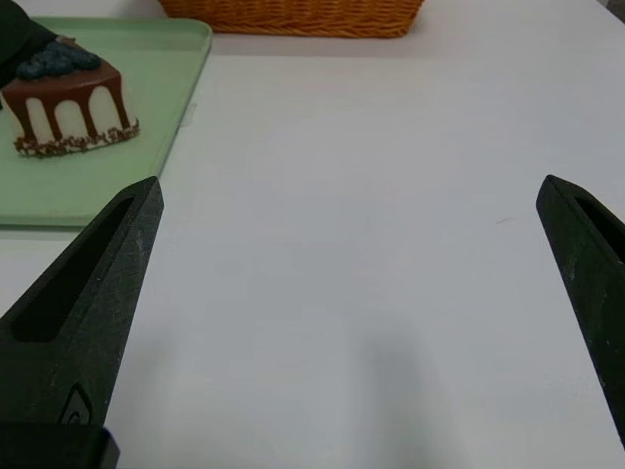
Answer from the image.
Width of the cake slice please. 6.7 centimeters
How far off is the cake slice from whoever took this picture? 28.9 centimeters
